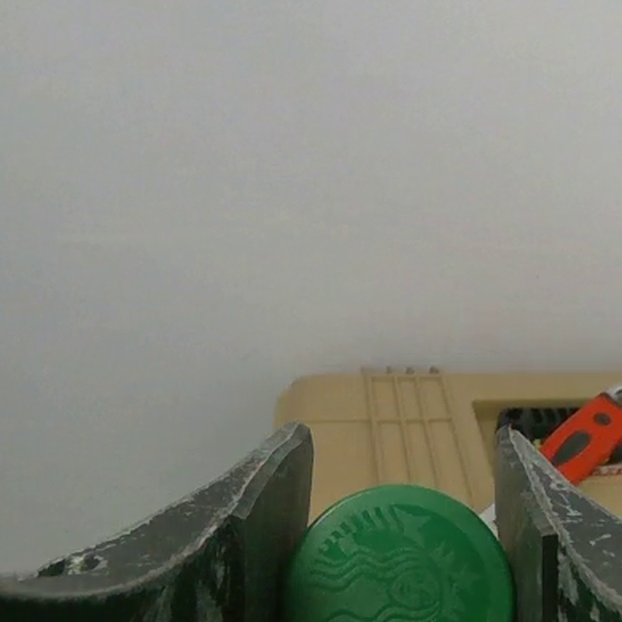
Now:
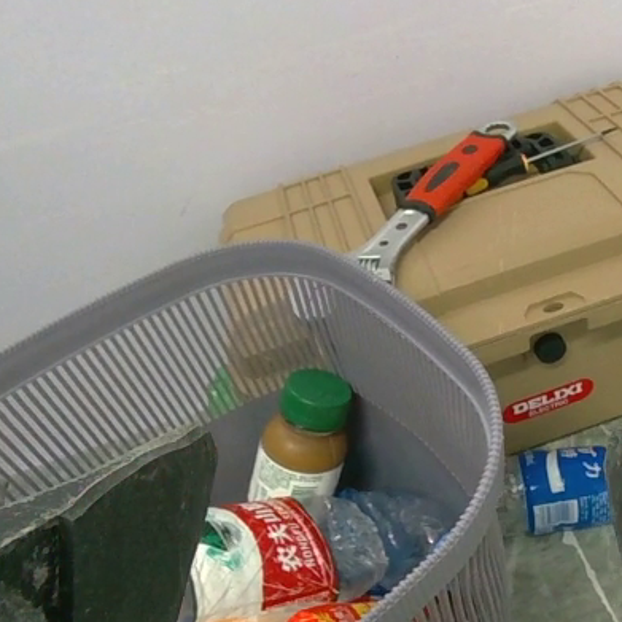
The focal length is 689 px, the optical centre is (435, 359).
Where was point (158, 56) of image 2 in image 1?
[291, 205]
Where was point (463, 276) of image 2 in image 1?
hidden
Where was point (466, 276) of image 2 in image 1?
hidden
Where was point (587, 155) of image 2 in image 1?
out of view
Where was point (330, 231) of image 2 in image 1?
[425, 465]
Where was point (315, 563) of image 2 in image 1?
out of view
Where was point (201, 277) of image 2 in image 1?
hidden
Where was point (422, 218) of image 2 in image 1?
hidden
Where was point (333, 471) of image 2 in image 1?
out of view
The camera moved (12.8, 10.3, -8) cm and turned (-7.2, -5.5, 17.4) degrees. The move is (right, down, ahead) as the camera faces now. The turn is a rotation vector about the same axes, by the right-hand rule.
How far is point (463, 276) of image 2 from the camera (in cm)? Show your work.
Match in image 1: hidden, so can't triangulate
Estimated depth ≈ 46.3 cm
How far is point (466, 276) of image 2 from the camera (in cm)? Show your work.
Match in image 1: hidden, so can't triangulate
Estimated depth ≈ 46.4 cm
